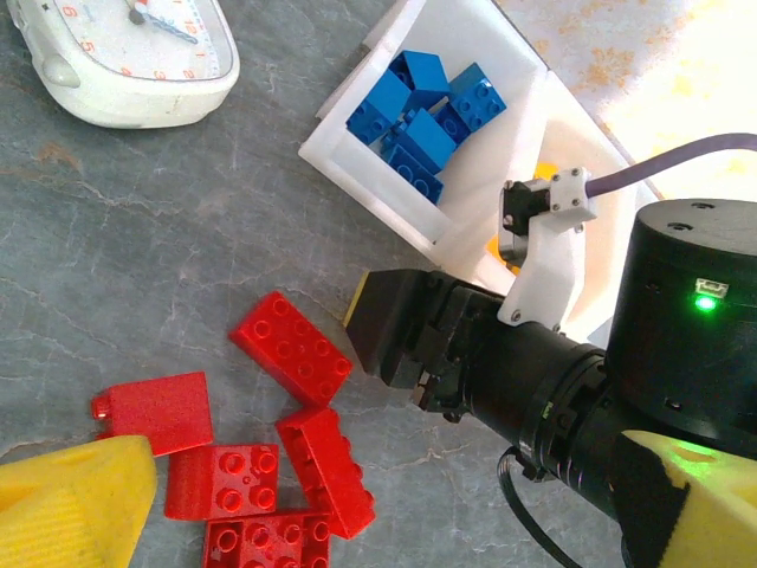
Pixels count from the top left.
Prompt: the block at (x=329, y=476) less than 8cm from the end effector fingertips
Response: nope

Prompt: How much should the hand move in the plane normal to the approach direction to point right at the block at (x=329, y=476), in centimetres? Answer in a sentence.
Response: It's 2.4cm left and 11.4cm down.

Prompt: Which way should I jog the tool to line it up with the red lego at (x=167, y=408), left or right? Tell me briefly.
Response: Easy: left.

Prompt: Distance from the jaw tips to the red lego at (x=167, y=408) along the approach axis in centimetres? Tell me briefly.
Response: About 8.3cm, forward only.

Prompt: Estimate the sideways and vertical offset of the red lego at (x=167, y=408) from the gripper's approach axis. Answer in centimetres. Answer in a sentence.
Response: Shift 8.9cm left and 6.0cm down.

